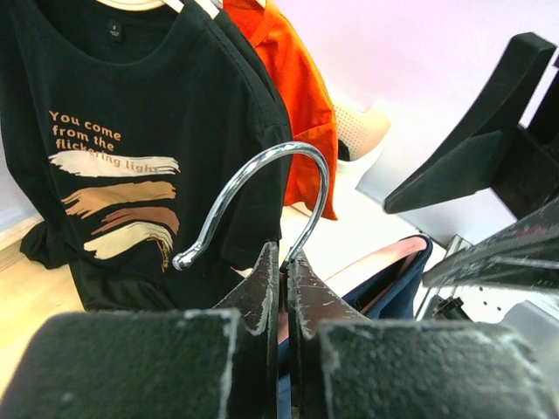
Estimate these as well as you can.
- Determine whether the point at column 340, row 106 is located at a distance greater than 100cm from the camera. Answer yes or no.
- No
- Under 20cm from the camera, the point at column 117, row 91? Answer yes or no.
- No
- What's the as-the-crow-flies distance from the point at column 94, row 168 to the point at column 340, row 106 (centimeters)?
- Approximately 61.0cm
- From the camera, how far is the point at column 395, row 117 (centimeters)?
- Approximately 79.9cm
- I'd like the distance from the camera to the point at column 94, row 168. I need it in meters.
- Approximately 0.459m
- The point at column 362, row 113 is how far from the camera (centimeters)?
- Approximately 83.8cm
